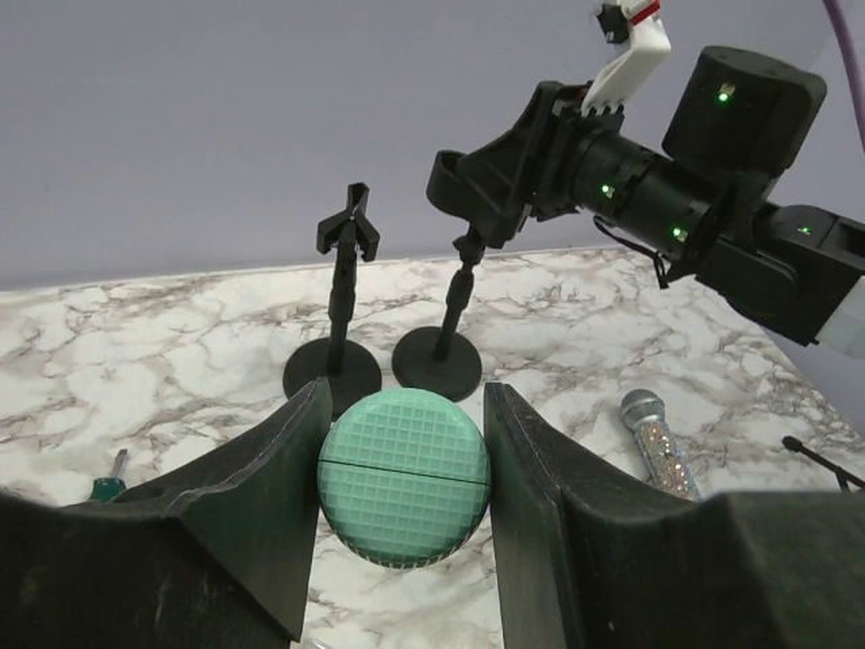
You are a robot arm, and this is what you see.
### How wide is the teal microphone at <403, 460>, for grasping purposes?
36 mm, roughly.

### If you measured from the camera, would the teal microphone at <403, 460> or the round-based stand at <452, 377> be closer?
The teal microphone is closer.

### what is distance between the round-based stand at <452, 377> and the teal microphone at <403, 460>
Just about 514 mm.

